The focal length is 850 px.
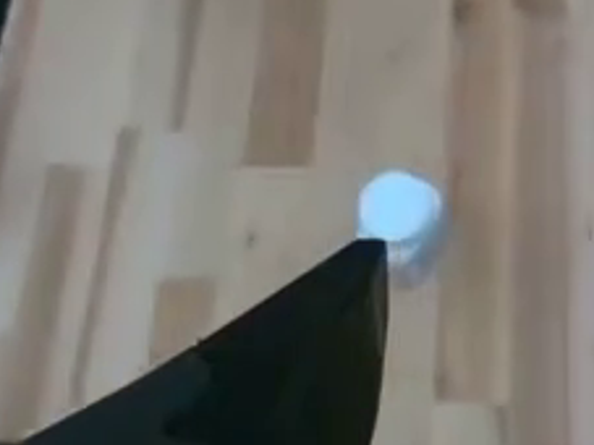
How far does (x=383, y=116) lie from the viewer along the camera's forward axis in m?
0.570

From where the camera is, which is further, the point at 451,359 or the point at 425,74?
the point at 425,74

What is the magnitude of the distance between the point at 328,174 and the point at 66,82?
0.198 metres

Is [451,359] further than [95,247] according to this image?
No

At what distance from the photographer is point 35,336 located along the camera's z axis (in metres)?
0.579

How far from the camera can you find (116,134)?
0.609 metres

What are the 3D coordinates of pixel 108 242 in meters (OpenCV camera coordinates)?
(-0.115, 0.011, 0.587)

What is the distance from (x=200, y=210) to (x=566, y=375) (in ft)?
0.833

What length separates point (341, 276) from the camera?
9.6 cm

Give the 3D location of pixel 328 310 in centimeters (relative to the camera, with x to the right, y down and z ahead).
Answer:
(0.3, 0.8, 8.5)

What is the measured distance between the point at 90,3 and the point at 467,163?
0.298 m

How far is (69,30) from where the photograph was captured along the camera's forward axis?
64.3cm

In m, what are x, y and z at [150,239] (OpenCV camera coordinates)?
(-0.089, 0.009, 0.581)

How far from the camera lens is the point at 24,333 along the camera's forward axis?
581mm

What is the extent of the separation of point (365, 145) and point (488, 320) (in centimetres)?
14.1

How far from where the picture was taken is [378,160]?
0.561 metres

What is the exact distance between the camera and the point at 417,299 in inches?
20.86

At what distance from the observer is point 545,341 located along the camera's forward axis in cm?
50.4

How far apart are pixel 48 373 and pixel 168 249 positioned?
9.8 cm

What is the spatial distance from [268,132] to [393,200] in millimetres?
147

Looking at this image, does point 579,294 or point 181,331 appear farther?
point 181,331
